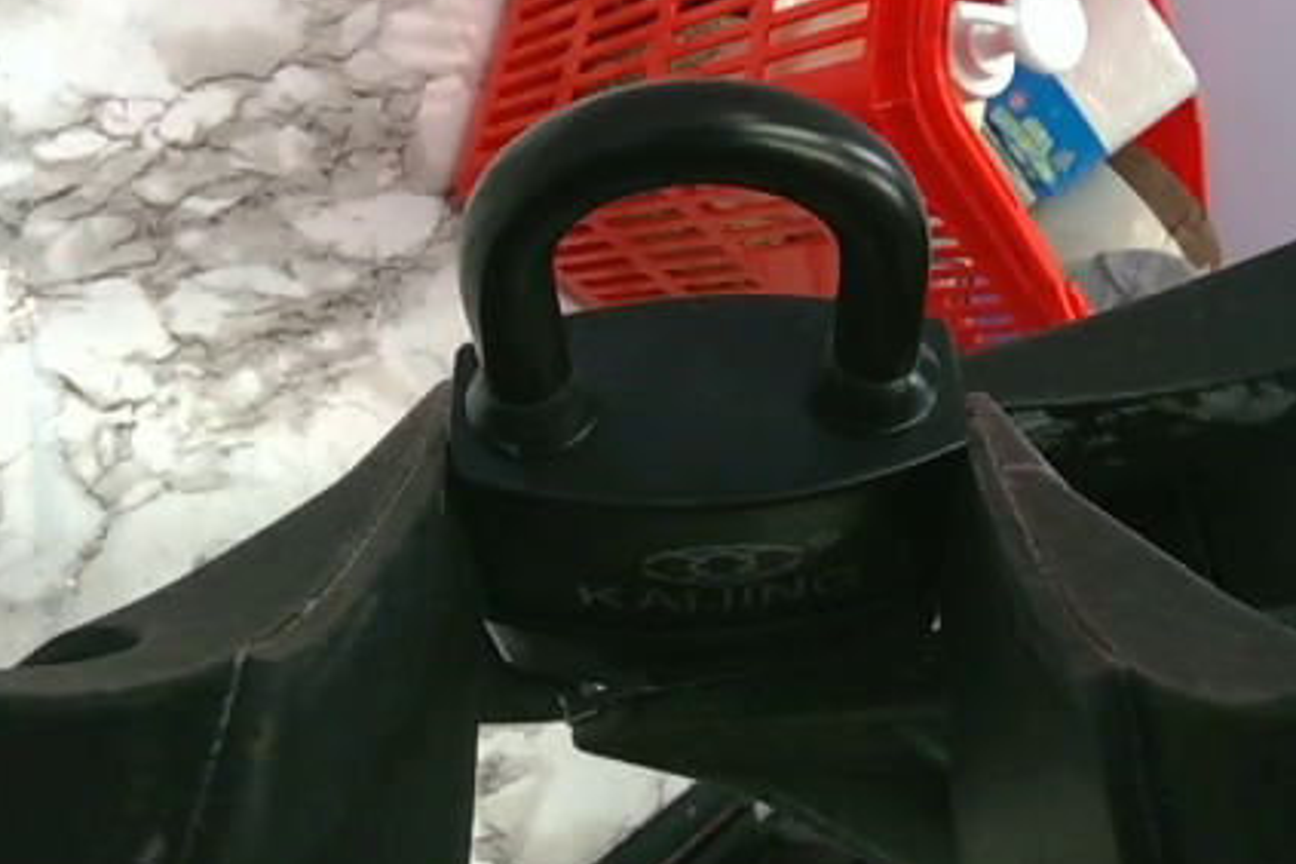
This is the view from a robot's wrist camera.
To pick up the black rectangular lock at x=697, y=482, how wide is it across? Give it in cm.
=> roughly 5.3 centimeters
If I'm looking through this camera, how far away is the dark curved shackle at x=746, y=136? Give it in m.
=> roughly 0.100 meters
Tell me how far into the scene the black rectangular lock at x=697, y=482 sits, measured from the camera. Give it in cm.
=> roughly 11.5 centimeters
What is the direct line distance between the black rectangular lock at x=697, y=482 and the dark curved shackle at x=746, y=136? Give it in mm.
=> roughly 35 millimeters
